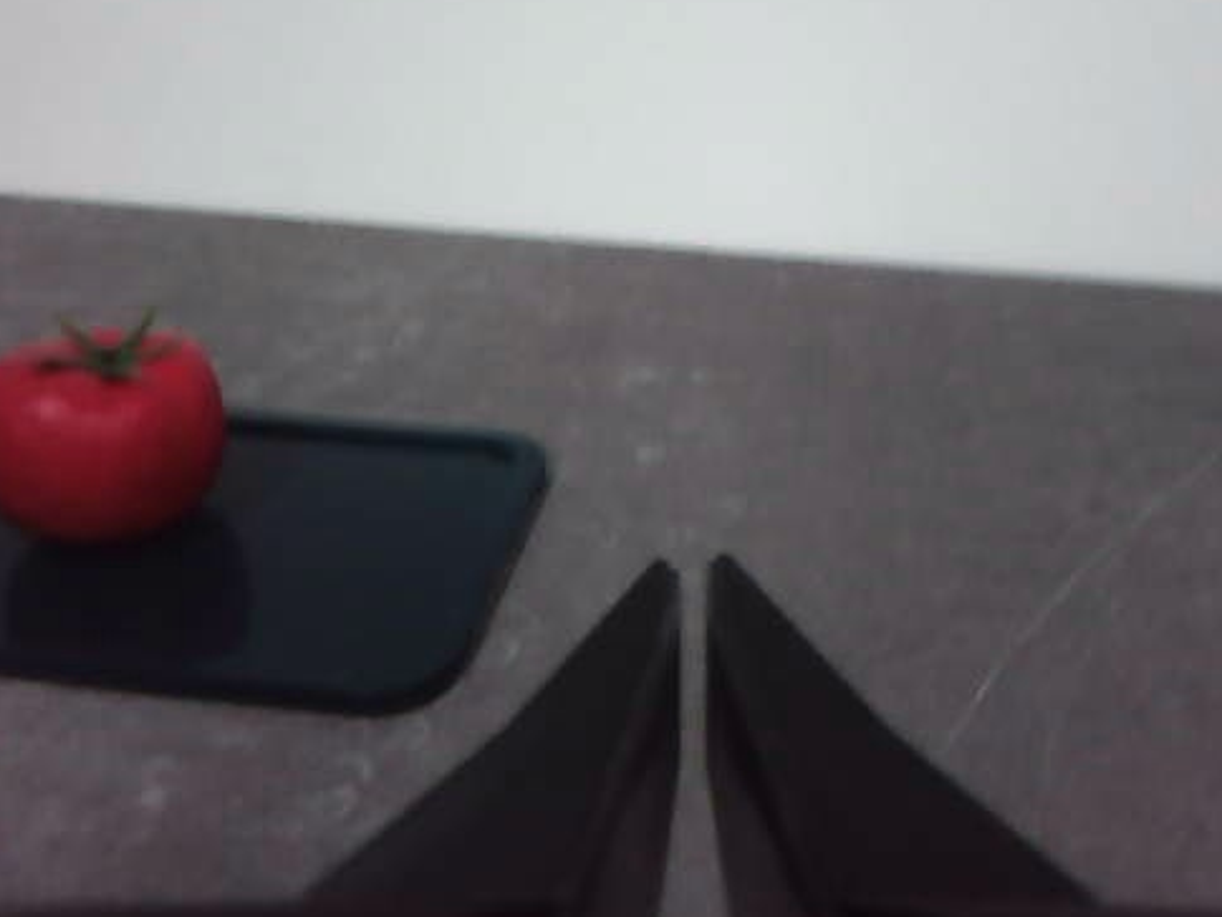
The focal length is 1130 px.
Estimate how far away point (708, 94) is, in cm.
70.5
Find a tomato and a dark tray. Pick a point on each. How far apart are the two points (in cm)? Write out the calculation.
Tomato: at (97, 425), depth ≈ 37.1 cm
Dark tray: at (339, 572), depth ≈ 39.4 cm
Difference across the image ≈ 8.9 cm
Depth difference = 39.4 − 37.1 = 2.3 cm
Distance = √(difference across the image² + depth difference²) = √(8.9² + 2.3²) = 9.2 cm
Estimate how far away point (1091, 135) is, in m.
0.695
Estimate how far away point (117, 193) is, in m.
0.762
